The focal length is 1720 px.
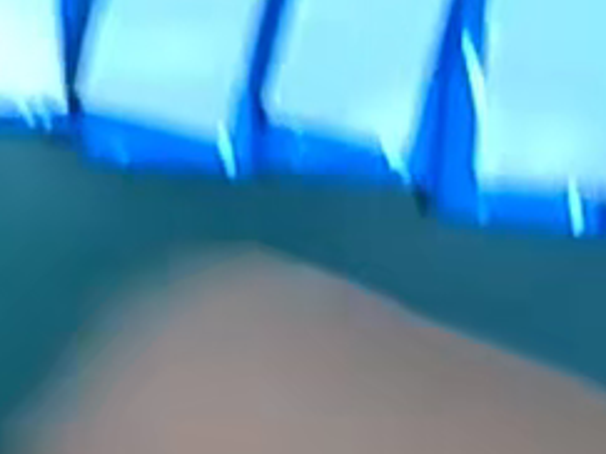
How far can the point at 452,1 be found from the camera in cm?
34.9

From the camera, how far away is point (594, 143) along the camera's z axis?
1.172 feet

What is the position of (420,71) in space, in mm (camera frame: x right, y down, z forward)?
(24, -32, 349)

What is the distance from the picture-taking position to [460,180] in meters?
0.355

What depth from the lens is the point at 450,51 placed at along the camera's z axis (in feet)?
1.157

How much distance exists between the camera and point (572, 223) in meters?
0.362

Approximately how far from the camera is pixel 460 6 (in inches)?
13.79

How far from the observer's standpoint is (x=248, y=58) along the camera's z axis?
34.5cm

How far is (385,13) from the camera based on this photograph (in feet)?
1.143

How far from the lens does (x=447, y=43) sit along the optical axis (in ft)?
1.156
